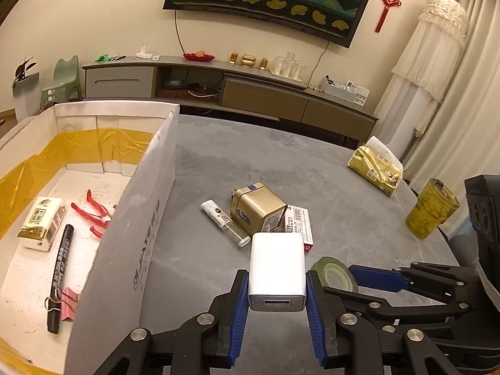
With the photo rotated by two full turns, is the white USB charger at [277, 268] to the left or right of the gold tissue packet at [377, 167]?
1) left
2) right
1
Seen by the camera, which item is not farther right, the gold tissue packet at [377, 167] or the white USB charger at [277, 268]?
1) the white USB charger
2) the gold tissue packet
1
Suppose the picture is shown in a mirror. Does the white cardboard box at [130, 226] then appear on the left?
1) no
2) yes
1
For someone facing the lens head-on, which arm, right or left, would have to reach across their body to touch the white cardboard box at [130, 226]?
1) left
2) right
1
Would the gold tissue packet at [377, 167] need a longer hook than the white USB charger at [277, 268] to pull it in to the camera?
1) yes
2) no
1
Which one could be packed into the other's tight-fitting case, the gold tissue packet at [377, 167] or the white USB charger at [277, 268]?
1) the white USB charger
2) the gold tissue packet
1
